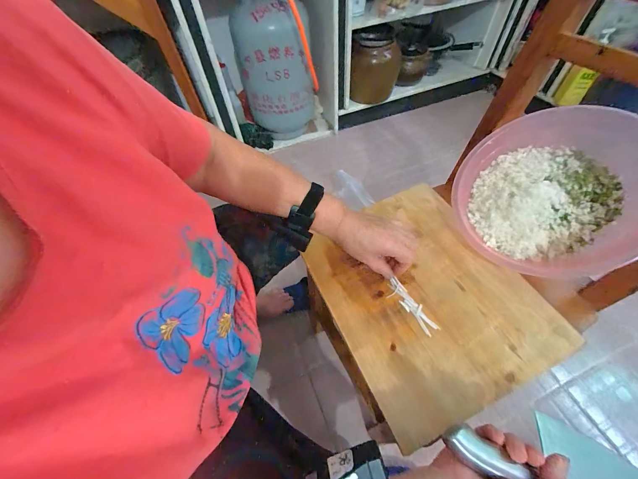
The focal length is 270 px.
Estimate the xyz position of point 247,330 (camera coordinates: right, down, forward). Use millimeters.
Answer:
(-97, 123, 370)

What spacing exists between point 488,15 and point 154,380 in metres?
1.85

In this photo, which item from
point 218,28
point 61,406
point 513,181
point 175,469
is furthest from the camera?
point 218,28

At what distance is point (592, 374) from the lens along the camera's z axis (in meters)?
0.81

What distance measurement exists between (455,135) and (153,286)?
1.67 m

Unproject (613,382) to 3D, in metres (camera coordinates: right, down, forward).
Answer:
(0.833, 0.406, 0.773)

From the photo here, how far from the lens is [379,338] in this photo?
39.8cm

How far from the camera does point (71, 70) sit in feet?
0.59

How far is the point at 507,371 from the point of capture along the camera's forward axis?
365 mm

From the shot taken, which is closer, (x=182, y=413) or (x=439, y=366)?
(x=182, y=413)

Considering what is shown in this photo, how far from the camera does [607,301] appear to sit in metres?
0.41

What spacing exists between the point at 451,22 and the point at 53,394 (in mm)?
1886

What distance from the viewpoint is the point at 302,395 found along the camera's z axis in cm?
77.4

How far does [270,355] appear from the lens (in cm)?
83.8

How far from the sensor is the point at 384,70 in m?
1.31

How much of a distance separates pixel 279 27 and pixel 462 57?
1.02 meters

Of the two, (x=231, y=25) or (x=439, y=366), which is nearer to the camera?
(x=439, y=366)

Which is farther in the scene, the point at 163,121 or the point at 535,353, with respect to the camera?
the point at 535,353

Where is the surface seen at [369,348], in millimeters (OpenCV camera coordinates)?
(73, 156, 391)

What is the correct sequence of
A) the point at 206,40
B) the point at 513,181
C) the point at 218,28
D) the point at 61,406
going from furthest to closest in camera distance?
1. the point at 218,28
2. the point at 206,40
3. the point at 513,181
4. the point at 61,406

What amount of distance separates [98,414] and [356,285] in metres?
0.35

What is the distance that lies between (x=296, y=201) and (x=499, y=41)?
166.7 centimetres

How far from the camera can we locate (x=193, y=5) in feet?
3.01
